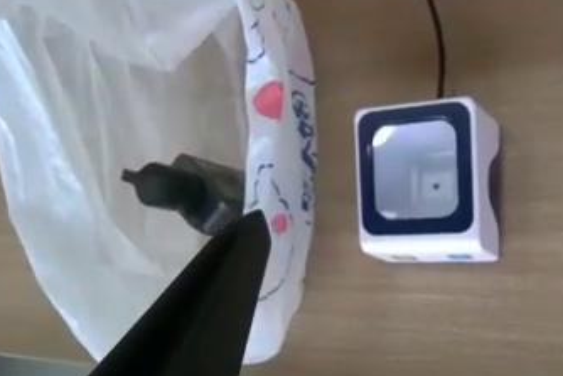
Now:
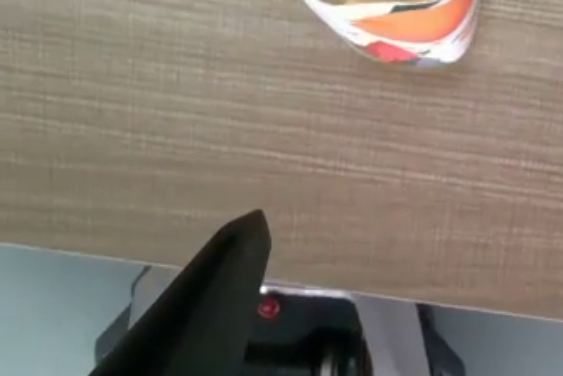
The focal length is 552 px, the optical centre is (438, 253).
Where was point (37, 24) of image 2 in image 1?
out of view
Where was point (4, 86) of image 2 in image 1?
out of view
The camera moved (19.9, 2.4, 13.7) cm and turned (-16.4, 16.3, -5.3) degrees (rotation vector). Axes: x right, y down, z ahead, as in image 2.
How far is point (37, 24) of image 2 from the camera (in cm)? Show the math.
In image 1: out of view, so can't triangulate
Estimated depth ~ 24.7 cm
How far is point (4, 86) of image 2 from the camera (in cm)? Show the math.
In image 1: out of view, so can't triangulate
Estimated depth ~ 25.1 cm
